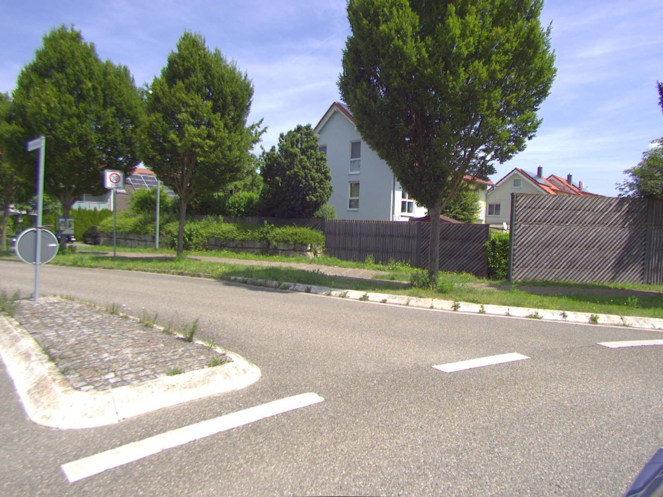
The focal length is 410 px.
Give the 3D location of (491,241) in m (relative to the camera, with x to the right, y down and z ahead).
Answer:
(6.72, -0.28, 17.08)

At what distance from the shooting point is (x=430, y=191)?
9.90m

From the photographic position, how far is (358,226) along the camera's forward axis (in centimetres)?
1969

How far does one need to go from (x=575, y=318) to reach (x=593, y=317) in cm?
34

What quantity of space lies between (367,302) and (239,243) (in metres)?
13.7

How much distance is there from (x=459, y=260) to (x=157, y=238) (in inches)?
677

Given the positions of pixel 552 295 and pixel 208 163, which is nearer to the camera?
pixel 552 295

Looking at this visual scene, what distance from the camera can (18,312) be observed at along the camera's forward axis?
20.1 feet

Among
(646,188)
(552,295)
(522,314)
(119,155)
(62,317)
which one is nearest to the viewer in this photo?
(62,317)

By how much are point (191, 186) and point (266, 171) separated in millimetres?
5965

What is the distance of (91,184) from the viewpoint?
19189 millimetres

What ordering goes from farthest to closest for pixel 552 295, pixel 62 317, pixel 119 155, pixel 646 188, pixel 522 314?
pixel 119 155, pixel 646 188, pixel 552 295, pixel 522 314, pixel 62 317

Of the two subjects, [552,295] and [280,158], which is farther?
[280,158]

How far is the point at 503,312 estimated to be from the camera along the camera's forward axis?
26.6 feet

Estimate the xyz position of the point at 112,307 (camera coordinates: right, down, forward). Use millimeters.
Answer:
(-3984, 1028, 7636)

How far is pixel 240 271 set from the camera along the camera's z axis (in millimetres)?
12228

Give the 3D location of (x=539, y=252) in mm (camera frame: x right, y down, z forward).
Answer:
(6938, 139, 13500)

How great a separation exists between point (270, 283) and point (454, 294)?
15.4ft

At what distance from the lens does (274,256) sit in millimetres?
19480

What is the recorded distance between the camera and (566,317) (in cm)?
780

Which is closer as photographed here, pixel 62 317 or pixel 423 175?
pixel 62 317

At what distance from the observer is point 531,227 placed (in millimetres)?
13422

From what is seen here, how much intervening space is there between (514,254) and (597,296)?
12.8ft
